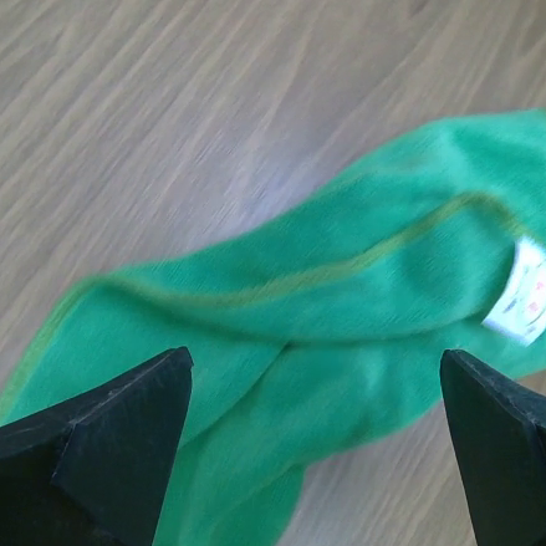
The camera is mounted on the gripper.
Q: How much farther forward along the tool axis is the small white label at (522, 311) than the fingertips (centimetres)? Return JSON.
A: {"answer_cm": 3.1}
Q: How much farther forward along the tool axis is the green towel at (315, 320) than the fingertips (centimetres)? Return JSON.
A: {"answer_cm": 2.6}
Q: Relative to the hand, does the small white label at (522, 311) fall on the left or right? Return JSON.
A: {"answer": "right"}
